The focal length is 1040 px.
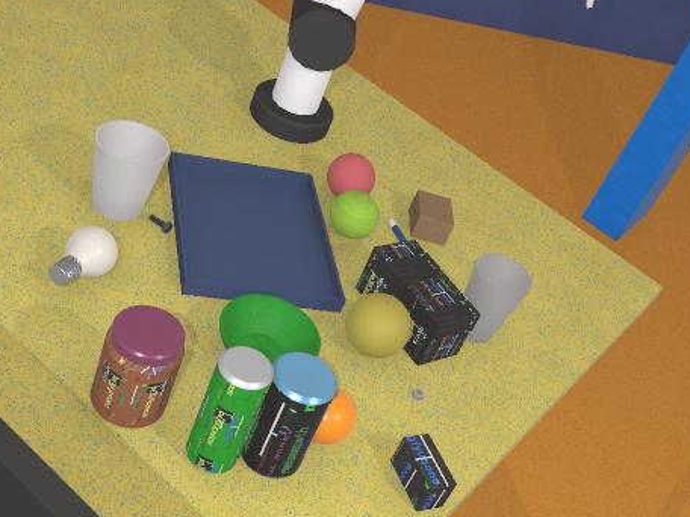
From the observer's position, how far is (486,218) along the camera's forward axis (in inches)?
60.08

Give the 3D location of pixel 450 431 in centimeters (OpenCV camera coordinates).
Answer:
(11.8, 19.4, 116.8)

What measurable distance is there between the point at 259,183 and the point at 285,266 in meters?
0.164

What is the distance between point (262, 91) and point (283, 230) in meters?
0.277

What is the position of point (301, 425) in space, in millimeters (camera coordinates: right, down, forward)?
(-41, 158, 979)

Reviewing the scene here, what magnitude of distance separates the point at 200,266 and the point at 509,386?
15.70 inches

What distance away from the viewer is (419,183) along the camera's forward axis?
153.6 centimetres

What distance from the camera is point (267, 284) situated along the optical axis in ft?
4.083

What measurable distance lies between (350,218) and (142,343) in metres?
0.441

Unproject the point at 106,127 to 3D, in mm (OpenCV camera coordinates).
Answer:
(-282, -155, 1221)

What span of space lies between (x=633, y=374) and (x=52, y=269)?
180.8 centimetres

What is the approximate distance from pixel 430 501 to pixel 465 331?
24.6 cm

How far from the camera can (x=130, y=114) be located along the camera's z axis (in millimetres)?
1421

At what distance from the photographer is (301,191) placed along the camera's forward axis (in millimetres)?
1415

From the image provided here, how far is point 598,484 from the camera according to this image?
87.91 inches

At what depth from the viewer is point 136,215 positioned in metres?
1.258

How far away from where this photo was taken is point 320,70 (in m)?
1.436

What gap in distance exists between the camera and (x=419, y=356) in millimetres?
1223
